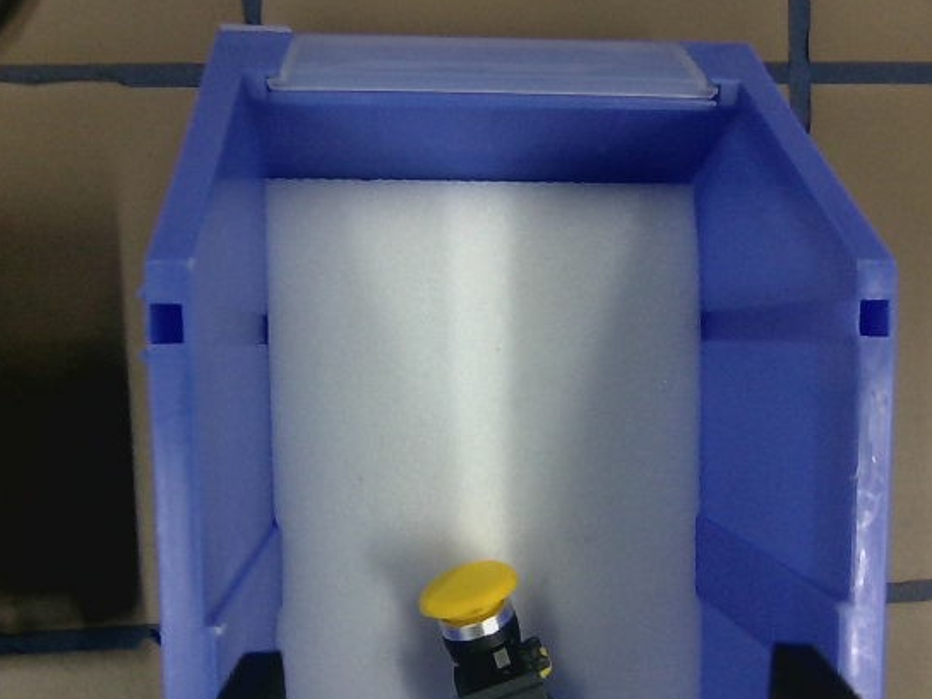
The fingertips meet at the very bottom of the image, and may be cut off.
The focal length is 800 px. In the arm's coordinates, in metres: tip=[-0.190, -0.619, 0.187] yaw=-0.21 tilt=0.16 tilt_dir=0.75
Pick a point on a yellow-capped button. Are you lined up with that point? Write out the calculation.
Yellow-capped button: pixel (470, 593)
Going straight down, the gripper lands at: (458, 529)
Gap right in the image ~ 0.002 m
Gap up in the image ~ -0.020 m
Image right, in the arm's axes = (cos(yaw), sin(yaw)) = (cos(-0.21), sin(-0.21)) = (0.978, -0.208)
Image up, in the arm's axes = (-sin(yaw), cos(yaw)) = (0.208, 0.978)
Move = gap right * image right + gap up * image up = 0.002 * (0.978, -0.208) + (-0.020) * (0.208, 0.978) = (-0.002, -0.020) m
New position = tip + move = (-0.190, -0.619) + (-0.002, -0.020) = (-0.192, -0.639) m
Length of the move = sqrt((-0.002)**2 + (-0.020)**2) = 0.02010 m
Lined up (within 0.02 m)? 0.02010 >= 0.02, so no
